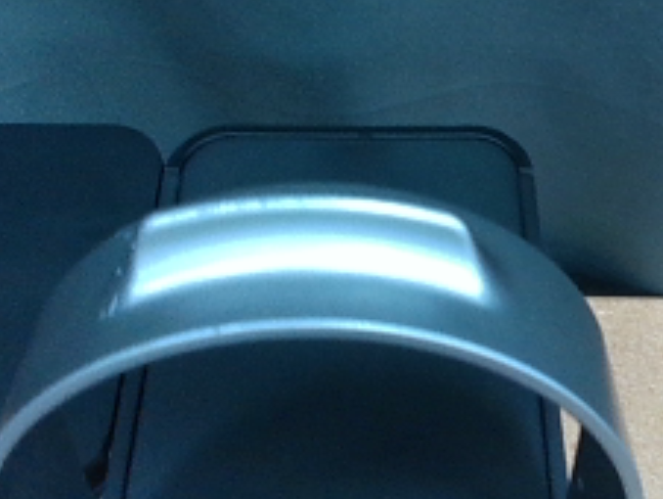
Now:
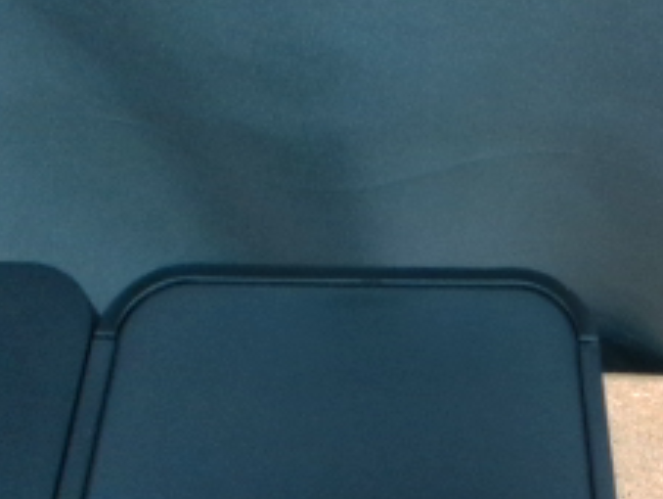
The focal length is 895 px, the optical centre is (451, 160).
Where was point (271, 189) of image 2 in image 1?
[281, 118]
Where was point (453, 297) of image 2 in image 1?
[423, 144]
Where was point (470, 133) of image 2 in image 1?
[445, 63]
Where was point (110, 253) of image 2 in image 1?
hidden
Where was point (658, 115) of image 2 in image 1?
[596, 42]
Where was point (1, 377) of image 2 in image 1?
[95, 197]
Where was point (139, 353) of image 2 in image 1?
[194, 181]
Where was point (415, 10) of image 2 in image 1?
out of view
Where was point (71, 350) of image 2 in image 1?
[145, 180]
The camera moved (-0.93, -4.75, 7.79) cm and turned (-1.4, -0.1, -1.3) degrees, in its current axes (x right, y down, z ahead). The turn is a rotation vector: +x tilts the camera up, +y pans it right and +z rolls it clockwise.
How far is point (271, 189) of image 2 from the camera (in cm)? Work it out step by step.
Same point in image 1: (281, 118)
Lens distortion: small
Without the rotation = (281, 118) rotated by (1.4, 0.1, 1.3) degrees = (284, 92)
Parallax in y = 92 − 189 = -97 px
Pixels from centre = 92 − 160 = -68 px
Depth = (focal length × move down − pixels from centre × move ahead) ÷ parallax = (895 × (-4.75) − (-68) × 7.79) ÷ (-97) = (-4251.25 − (-529.72)) ÷ (-97) = -3721.53 ÷ (-97) = 38.4 cm
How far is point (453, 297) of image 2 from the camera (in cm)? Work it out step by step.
Same point in image 1: (423, 144)
Lens distortion: small
Without the rotation = (423, 144) rotated by (1.4, 0.1, 1.3) degrees = (425, 121)
Parallax in y = 121 − 297 = -176 px
Pixels from centre = 121 − 160 = -39 px
Depth = (focal length × move down − pixels from centre × move ahead) ÷ parallax = (895 × (-4.75) − (-39) × 7.79) ÷ (-176) = (-4251.25 − (-303.81)) ÷ (-176) = -3947.44 ÷ (-176) = 22.4 cm
